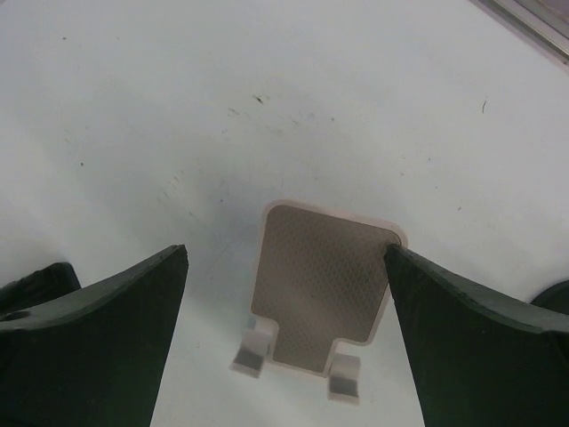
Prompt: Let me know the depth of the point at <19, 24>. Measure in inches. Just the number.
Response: 12.1

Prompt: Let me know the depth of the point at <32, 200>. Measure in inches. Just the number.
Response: 11.3

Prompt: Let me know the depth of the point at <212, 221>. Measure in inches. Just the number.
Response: 10.8

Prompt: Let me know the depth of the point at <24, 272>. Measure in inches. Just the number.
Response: 11.0

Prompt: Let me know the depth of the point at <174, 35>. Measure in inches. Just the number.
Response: 11.6

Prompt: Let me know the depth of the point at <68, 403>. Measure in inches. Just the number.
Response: 2.9

